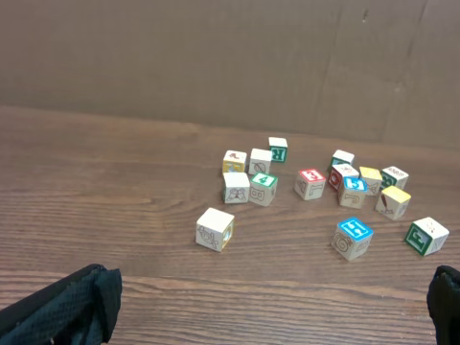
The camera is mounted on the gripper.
Would taping a card over the right half of the image leave the whitish wooden cube at (426, 234) mostly uncovered?
No
If a flashlight at the whitish wooden cube at (426, 234) were aimed straight at the pale picture cube at (352, 238), which way across the photo would its beam point, left or right?
Left
